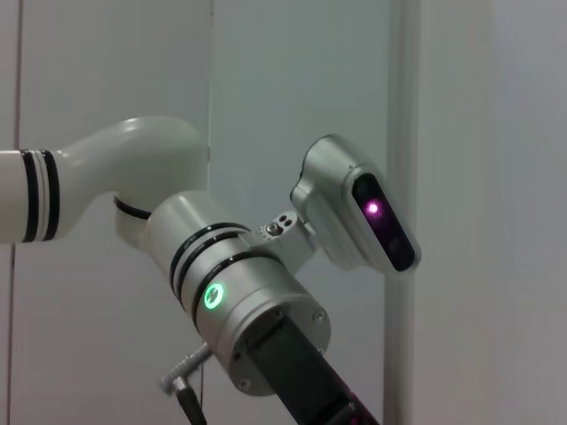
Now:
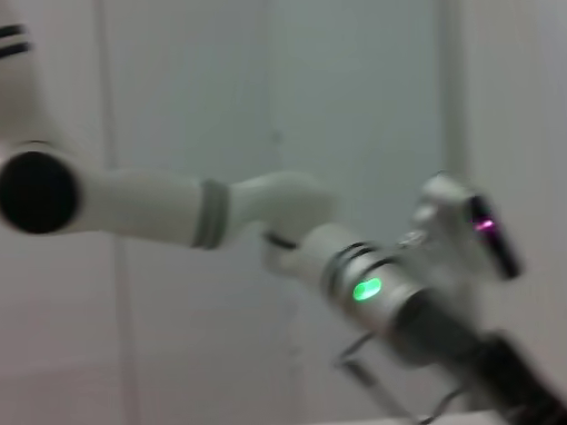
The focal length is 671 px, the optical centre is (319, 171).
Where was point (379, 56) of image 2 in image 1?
[311, 89]
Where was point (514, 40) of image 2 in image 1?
[450, 83]
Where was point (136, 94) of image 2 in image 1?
[35, 111]
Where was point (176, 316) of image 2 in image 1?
[64, 366]
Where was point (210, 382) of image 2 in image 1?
out of view
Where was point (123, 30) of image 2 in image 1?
[26, 39]
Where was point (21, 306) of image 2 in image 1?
out of view
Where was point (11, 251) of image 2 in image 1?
out of view
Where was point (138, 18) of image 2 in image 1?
[44, 27]
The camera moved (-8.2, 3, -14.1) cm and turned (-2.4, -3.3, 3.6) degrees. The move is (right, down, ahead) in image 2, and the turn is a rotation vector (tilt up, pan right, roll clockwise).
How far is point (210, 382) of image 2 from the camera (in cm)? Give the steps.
Match in image 1: out of view, so can't triangulate
Depth ≈ 158.4 cm
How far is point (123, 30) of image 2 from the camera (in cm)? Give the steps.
Match in image 1: (26, 39)
Lens distortion: small
Corrected for the turn = (26, 39) rotated by (2.4, 3.3, -3.6) degrees = (60, 30)
Shift in x = 60 - 123 = -63 px
Pixels from centre = 60 - 319 = -259 px
Depth = (focal length × move right - pixels from centre × move ahead) / shift = (671 × (-8.2) - (-259) × (-14.1)) / (-63) = (-5502.2 - 3651.9) / (-63) = -9154.1 / (-63) = 145.3 cm
